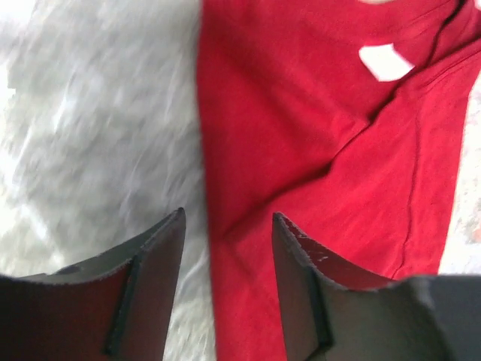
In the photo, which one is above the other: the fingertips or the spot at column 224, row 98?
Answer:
The spot at column 224, row 98.
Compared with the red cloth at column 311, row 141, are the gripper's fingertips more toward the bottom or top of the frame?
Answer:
Bottom.
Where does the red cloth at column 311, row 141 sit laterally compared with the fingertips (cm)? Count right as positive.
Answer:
+5.0
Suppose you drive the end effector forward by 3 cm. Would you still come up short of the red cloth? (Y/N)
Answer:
Y.
